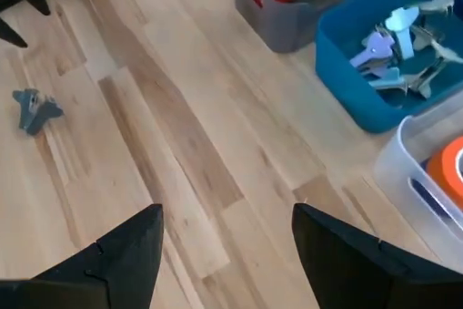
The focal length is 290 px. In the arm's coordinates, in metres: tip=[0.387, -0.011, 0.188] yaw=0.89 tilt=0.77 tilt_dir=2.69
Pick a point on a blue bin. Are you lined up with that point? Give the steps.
Blue bin: at (347, 23)
Spot straight below the gripper: (258, 255)
Offset right in the image ≈ 0.110 m
Offset up in the image ≈ 0.228 m
Image right, in the arm's axes = (cos(yaw), sin(yaw)) = (cos(0.89), sin(0.89)) = (0.629, 0.777)
Image up, in the arm's axes = (-sin(yaw), cos(yaw)) = (-0.777, 0.629)
Move = offset right · image right + offset up · image up = 0.110 · (0.629, 0.777) + 0.228 · (-0.777, 0.629) = (-0.108, 0.229) m
Target = tip + move = (0.387, -0.011) + (-0.108, 0.229) = (0.279, 0.218) m
Distance to move = √((-0.108)² + 0.229²) = 0.253 m
Lined up (within 0.02 m)? 0.253 ≥ 0.02, so no
